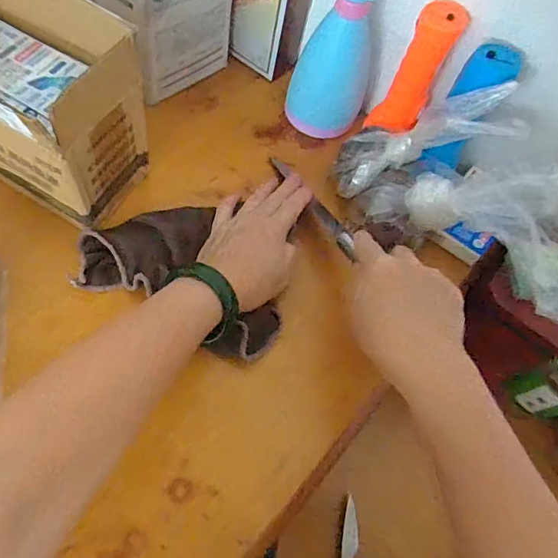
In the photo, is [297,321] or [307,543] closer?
[297,321]

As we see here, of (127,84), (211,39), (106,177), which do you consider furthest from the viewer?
(211,39)

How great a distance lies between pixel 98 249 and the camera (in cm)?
43.6

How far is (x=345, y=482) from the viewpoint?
0.55 meters

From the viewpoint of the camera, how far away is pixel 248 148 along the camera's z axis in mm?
539

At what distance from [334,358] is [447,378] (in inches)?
4.56

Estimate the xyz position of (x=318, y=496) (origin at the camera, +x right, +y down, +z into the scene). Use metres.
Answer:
(0.040, 0.232, 0.533)

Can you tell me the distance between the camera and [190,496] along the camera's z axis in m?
0.37

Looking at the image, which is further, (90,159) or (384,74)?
(384,74)

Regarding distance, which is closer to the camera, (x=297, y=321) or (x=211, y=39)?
(x=297, y=321)

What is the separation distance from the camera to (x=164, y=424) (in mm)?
389

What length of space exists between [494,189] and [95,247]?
13.85 inches

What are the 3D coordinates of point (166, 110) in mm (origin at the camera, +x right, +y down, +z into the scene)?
(-129, -192, 536)

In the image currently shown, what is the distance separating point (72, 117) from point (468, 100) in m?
0.31

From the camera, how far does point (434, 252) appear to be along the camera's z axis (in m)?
0.52

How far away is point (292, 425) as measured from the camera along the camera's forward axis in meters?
0.41

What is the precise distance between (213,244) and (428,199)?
194mm

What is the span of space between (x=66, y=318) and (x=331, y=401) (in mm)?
239

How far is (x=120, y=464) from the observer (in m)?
0.37

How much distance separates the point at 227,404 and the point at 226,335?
0.06 meters

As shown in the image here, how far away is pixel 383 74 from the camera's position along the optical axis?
536mm

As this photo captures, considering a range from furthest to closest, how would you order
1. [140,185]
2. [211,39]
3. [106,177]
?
[211,39] > [140,185] > [106,177]

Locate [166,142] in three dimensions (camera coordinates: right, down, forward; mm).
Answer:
(-123, -148, 512)
